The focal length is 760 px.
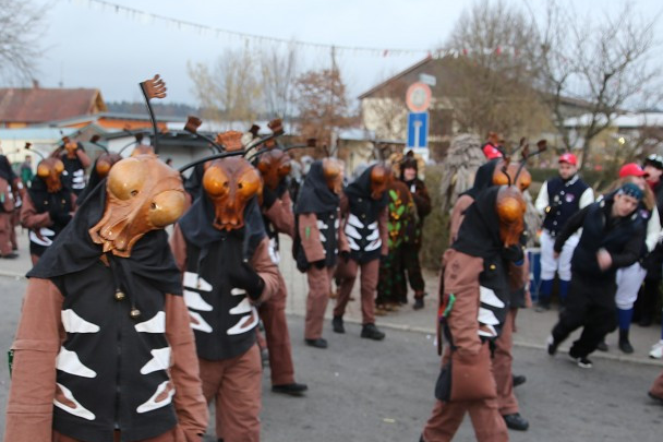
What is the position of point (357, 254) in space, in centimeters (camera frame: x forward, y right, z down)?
(867, 29, 39)

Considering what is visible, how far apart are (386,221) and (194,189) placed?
368 cm

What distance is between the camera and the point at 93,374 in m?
2.76

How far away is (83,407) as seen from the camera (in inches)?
108

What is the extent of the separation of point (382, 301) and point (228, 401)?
19.8 ft

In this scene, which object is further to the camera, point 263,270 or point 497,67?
point 497,67

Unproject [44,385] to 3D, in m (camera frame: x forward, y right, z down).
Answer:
(2.66, -1.05, 0.60)

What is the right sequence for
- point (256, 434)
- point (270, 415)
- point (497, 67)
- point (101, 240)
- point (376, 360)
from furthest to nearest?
point (497, 67), point (376, 360), point (270, 415), point (256, 434), point (101, 240)

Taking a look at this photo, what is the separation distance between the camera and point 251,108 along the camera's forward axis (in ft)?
131

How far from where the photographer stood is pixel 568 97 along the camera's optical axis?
667 inches

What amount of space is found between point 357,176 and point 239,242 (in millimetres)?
4884

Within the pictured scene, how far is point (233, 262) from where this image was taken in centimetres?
452

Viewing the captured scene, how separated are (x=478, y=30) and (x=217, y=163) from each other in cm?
2185

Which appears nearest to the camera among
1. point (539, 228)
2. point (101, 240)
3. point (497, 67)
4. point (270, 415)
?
point (101, 240)

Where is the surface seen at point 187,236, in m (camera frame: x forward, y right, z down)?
(4.55, -0.88, 0.09)

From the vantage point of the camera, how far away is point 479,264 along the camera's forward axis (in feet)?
15.8

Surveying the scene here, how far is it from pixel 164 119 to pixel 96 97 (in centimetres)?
2322

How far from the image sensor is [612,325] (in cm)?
769

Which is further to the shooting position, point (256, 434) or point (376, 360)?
point (376, 360)

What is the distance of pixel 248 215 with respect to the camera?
4.75 m

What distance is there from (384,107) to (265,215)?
105 ft

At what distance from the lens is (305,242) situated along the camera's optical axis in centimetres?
771

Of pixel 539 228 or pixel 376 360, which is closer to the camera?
pixel 376 360
